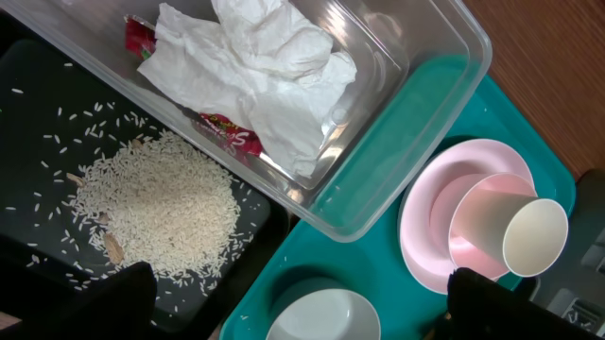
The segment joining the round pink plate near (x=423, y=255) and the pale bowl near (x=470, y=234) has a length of 6.5 cm.
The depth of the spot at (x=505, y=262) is 28.0 cm.
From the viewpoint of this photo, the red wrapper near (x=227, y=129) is 25.5 cm away.
